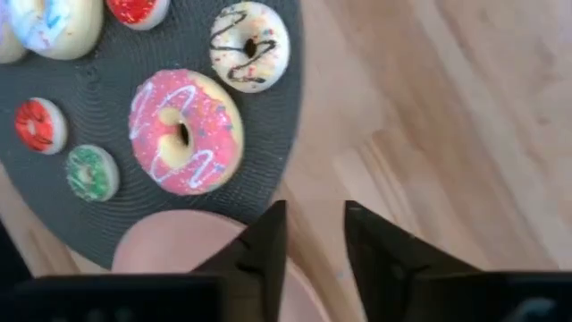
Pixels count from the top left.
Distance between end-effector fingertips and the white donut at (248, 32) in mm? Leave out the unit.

112

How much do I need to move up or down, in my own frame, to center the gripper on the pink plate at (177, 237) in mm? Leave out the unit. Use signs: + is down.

+68

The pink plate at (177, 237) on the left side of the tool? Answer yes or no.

yes

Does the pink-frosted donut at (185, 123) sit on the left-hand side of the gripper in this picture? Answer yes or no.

yes

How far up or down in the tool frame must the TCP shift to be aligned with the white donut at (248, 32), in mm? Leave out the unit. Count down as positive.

-67

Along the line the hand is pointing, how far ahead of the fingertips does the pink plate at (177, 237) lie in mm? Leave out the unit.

81

